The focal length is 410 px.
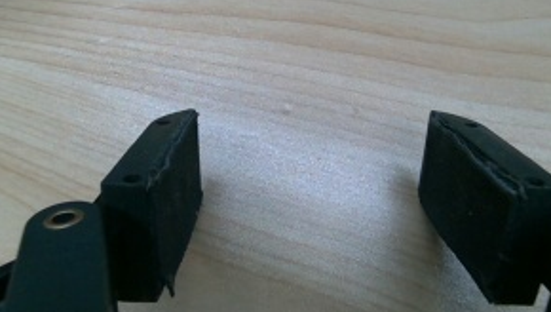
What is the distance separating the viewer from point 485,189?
0.071 m

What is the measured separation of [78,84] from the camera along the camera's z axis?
12.3cm

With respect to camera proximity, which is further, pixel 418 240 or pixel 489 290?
pixel 418 240

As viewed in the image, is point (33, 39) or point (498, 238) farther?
point (33, 39)

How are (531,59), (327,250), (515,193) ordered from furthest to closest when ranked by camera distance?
(531,59) > (327,250) > (515,193)

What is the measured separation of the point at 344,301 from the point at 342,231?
0.64 inches

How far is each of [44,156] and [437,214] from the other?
103mm

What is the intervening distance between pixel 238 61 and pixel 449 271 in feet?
0.268

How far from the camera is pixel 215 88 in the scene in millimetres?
122

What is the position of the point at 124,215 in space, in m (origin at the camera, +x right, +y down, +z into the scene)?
(-0.024, 0.009, 0.066)

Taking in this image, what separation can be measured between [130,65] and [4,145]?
0.135ft

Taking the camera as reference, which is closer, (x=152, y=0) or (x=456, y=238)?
(x=456, y=238)

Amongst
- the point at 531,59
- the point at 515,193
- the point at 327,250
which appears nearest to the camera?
the point at 515,193

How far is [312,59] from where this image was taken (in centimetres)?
12.6

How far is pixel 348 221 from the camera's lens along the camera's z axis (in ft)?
0.344

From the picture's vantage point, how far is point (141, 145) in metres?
0.077

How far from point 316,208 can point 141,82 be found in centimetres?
6.4

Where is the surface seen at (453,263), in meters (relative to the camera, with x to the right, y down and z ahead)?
(0.042, 0.025, 0.100)

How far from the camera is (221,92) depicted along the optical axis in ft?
0.399

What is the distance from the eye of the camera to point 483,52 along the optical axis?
0.416 ft

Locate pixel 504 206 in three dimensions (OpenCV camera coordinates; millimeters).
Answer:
(36, 8, 66)

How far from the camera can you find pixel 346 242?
0.103 m

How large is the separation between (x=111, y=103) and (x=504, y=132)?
0.113m
